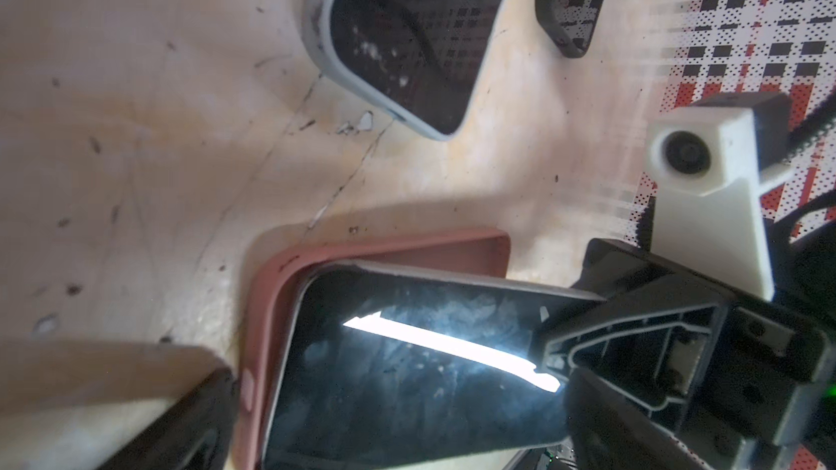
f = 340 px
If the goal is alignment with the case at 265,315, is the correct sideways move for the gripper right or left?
left
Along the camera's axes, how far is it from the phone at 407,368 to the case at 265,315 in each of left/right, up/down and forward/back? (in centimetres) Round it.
4 cm to the left; 3 cm up; 3 cm back
